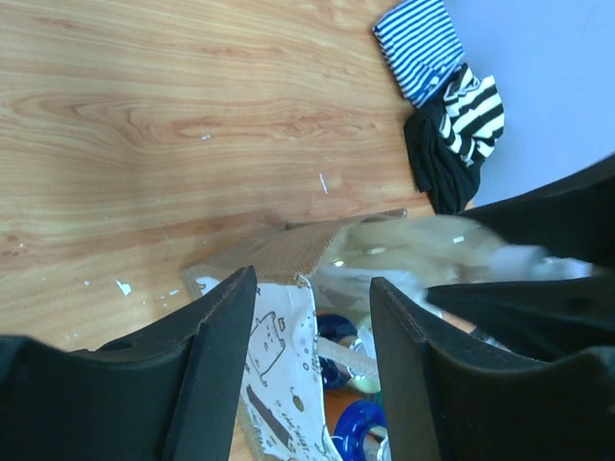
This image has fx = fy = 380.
1. Distance of the spot at pixel (266,231) from the lens in inches? No need to be exact. Use a full sentence.
The z-distance from the camera to the spot at pixel (266,231) is 16in.
2. Out of the spot at pixel (350,404) and the spot at pixel (207,89), which is closer in? Use a full sentence.
Depth-wise, of the spot at pixel (350,404) and the spot at pixel (207,89), the nearer is the spot at pixel (350,404).
3. Can you tell how far the spot at pixel (59,184) is from the camera in inches? No need to be exact. Use a full sentence.
The spot at pixel (59,184) appears at a camera distance of 11in.
